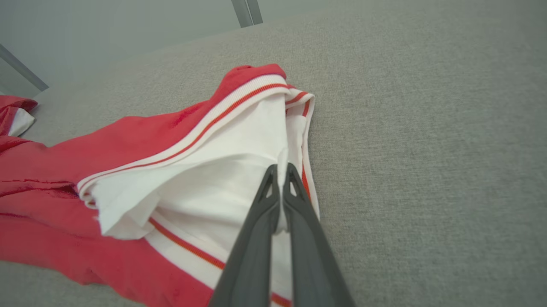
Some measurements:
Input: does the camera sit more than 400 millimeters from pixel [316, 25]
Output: no
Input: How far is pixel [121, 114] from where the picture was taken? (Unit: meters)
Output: 0.254 meters
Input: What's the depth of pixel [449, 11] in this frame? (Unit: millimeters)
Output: 231 millimeters
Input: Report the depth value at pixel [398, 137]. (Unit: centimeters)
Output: 14.5 centimeters
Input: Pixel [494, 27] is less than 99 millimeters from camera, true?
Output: no
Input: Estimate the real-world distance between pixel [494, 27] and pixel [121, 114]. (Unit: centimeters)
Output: 41.8 centimeters
